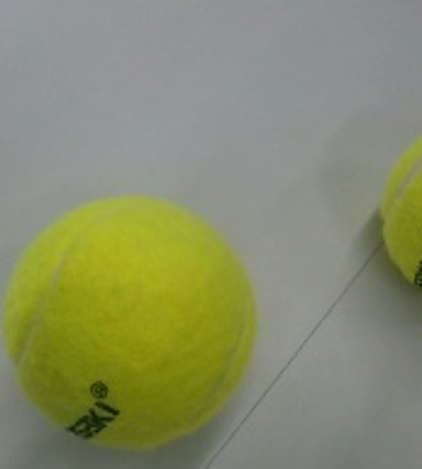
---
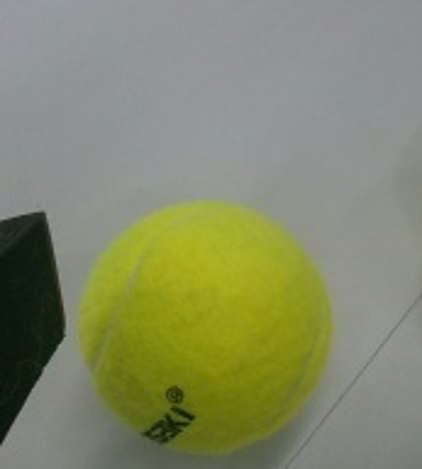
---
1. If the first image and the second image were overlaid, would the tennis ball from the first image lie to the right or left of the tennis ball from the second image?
Left.
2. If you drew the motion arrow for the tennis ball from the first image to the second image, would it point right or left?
Right.
